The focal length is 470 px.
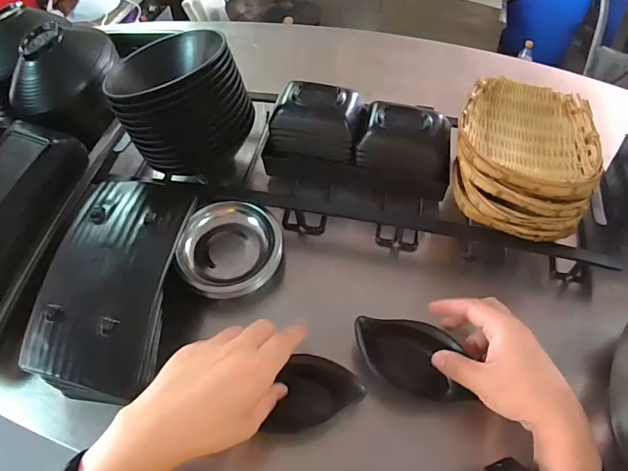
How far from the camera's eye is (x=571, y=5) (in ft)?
5.688

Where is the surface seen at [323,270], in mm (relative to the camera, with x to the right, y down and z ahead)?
(9, 35, 476)

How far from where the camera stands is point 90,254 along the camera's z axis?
1.291 feet

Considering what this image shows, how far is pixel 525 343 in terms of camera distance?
0.329m

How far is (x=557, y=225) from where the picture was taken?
412mm

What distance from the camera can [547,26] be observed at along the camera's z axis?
1739mm

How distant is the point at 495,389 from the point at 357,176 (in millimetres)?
268

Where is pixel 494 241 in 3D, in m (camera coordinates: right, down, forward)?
(0.190, 0.005, 0.470)

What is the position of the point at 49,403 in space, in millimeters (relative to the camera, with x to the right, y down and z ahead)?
(-270, 167, 402)

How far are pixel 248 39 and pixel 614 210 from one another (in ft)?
1.995

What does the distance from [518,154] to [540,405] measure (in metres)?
0.256

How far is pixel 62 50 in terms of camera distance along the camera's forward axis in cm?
49.8

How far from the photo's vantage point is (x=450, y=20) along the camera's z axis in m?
1.701

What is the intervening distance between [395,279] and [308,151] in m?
0.164

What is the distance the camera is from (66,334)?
357 mm

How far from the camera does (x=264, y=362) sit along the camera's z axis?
0.325m
